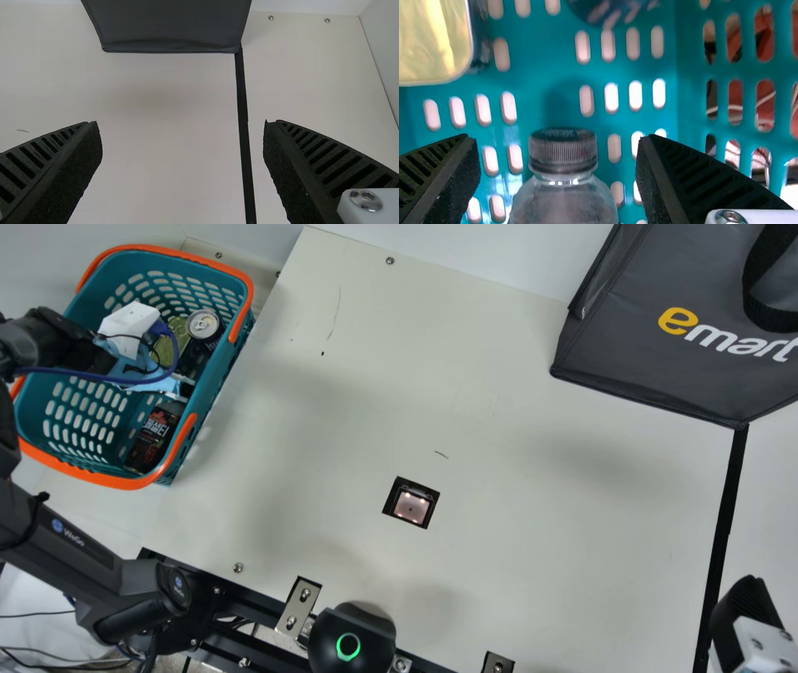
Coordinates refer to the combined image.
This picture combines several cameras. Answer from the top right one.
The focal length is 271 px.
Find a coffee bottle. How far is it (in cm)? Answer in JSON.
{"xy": [563, 215], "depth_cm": 14.2}
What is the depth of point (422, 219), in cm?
7.2
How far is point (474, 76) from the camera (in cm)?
18.5
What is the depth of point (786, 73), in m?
0.12
